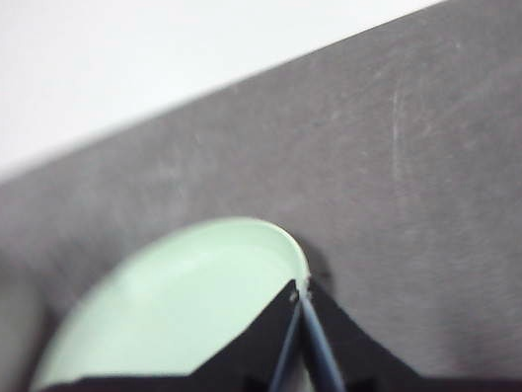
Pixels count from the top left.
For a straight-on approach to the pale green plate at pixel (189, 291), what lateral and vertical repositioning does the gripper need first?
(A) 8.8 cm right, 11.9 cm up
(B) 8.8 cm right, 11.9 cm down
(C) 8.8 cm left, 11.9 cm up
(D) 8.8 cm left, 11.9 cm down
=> (D) 8.8 cm left, 11.9 cm down
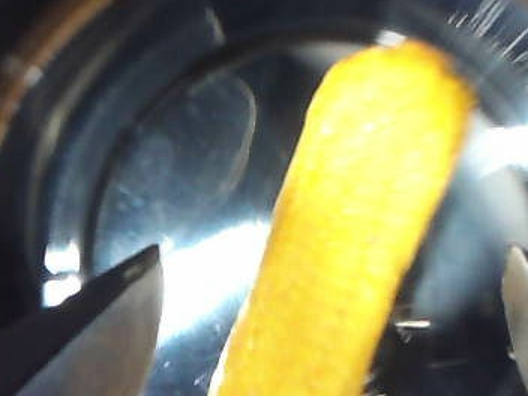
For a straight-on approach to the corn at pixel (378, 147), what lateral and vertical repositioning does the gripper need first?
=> 1.0 cm right, 1.5 cm up
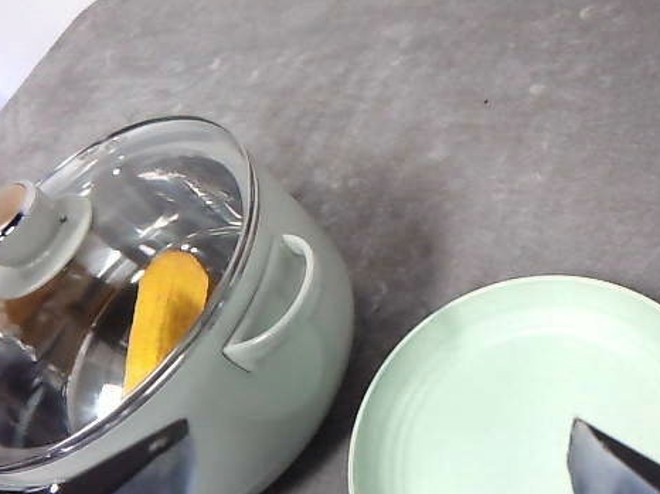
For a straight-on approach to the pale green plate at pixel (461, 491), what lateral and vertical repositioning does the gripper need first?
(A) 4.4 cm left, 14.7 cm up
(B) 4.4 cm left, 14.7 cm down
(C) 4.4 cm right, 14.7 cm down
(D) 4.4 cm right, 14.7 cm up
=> (C) 4.4 cm right, 14.7 cm down
